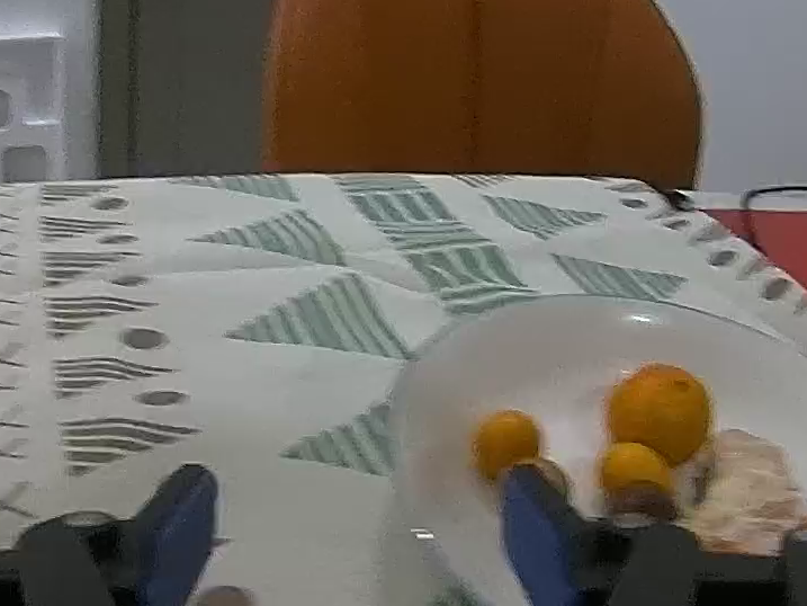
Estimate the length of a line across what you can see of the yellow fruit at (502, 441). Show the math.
Actual size: about 2.4 cm
Endpoints: (474, 458), (535, 422)
Size in pixels = sqrt((535 - 474)^2 + (458 - 422)^2) = 71 px
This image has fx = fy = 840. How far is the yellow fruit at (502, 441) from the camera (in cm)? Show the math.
Depth = focal length * actual size / size in pixels = 840 * 2.4 / 71 = 28.4 cm
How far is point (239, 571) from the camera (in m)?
0.24
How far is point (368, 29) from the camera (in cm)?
70.8
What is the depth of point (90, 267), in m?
0.39
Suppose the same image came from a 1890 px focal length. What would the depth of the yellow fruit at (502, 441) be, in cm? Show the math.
Depth = focal length * actual size / size in pixels = 1890 * 2.4 / 71 = 63.9 cm
